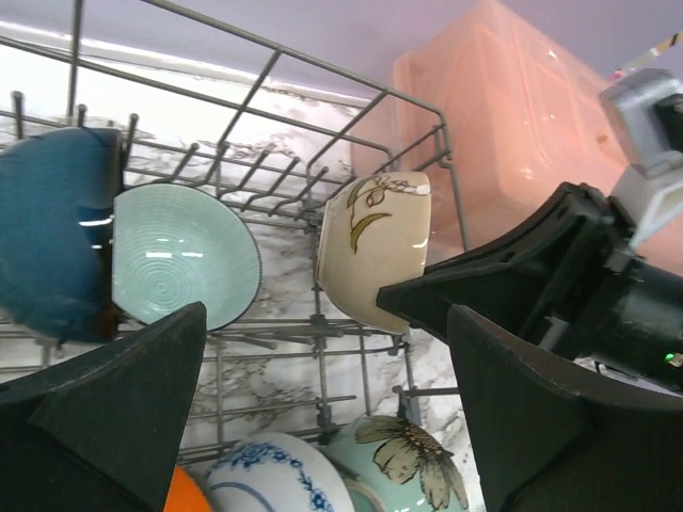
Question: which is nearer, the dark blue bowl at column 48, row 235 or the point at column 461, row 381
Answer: The point at column 461, row 381, it seems.

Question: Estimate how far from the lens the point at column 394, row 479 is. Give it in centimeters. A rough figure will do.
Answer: Maybe 26 cm.

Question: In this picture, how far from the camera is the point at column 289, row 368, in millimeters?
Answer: Close to 383 mm.

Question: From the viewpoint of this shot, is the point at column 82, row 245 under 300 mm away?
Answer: yes

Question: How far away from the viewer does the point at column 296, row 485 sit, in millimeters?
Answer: About 235 mm from the camera.

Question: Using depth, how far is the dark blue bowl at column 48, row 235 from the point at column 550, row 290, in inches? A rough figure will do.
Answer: Around 9 in.

